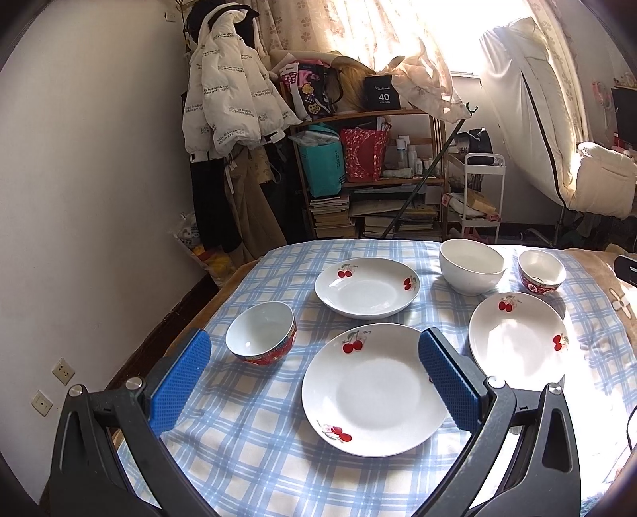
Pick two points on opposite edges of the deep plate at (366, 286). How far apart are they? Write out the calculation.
Physical size ≈ 18.6 cm
Edge pixels: (314, 288), (419, 288)
Size in the image = 419 − 314 = 105 px
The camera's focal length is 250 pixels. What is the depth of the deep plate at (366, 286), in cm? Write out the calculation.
Distance from the camera = focal length × physical size ÷ size in the image = 250 × 18.6 ÷ 105 = 44.3 cm
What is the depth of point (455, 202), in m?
0.920
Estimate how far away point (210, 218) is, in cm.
104.0
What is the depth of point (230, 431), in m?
0.241
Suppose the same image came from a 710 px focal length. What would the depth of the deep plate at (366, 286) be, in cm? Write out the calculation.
Distance from the camera = focal length × physical size ÷ size in the image = 710 × 18.6 ÷ 105 = 125.8 cm
